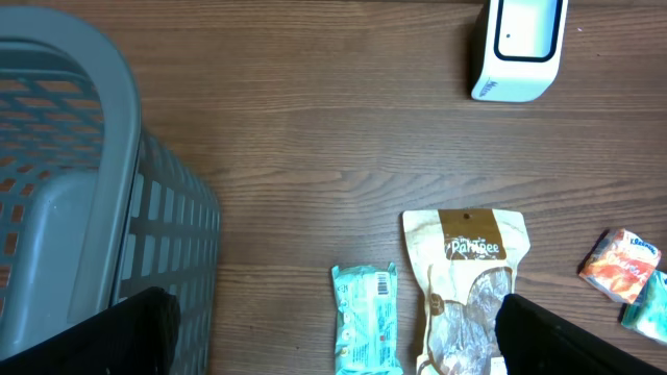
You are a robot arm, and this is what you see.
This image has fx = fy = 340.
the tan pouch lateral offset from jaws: Right: 15.5 cm.
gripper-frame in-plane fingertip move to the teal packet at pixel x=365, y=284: Right: 3.5 cm, down: 20.2 cm.
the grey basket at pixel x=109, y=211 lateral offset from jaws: Left: 8.7 cm.
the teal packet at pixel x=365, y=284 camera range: 39.5 cm.
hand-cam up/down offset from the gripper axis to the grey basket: Up: 0.7 cm.
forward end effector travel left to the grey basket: 4.3 cm.
